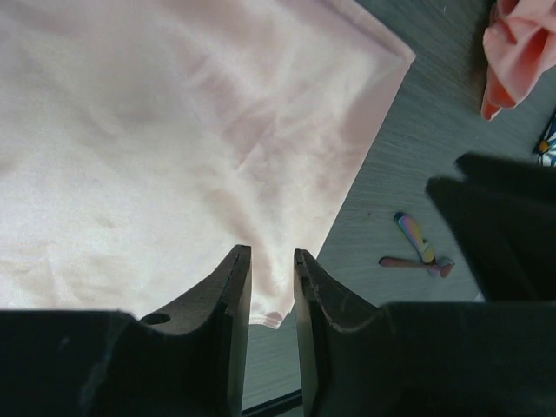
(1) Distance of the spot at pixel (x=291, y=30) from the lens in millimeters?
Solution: 191 mm or so.
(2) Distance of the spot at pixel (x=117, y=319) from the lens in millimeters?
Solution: 34 mm or so.
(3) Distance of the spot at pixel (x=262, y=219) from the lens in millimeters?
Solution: 253 mm or so.
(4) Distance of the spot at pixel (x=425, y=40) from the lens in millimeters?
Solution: 255 mm or so.
